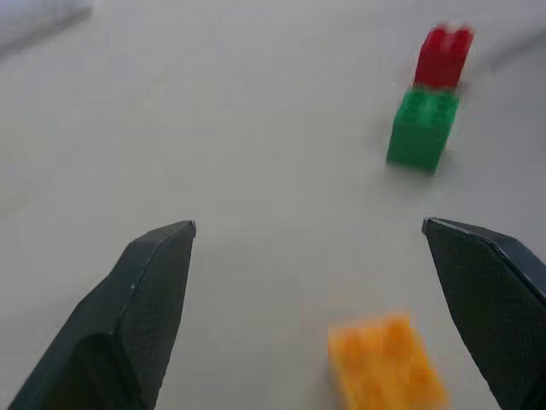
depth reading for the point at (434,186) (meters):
0.20
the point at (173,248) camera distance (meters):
0.08
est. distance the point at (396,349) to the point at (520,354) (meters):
0.05
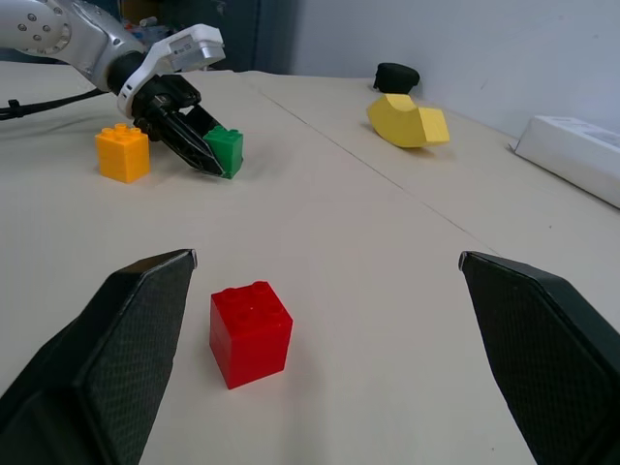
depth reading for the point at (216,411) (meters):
0.18
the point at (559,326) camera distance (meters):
0.06
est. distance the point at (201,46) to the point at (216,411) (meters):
0.29
